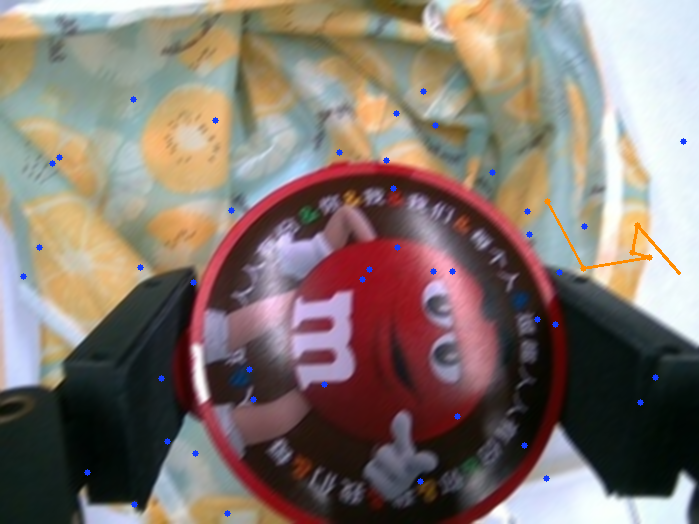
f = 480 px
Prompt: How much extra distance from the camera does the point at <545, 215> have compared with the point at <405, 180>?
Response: Roughly 10.7 centimetres

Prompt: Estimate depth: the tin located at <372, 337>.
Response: Roughly 8.3 centimetres

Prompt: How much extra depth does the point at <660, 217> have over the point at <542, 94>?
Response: Roughly 7.7 centimetres

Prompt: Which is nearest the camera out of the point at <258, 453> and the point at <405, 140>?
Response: The point at <258, 453>

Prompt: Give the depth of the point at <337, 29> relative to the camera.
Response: Roughly 21.2 centimetres

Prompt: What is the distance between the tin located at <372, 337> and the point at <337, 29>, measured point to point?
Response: Roughly 17.4 centimetres

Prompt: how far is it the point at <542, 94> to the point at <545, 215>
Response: Roughly 5.3 centimetres

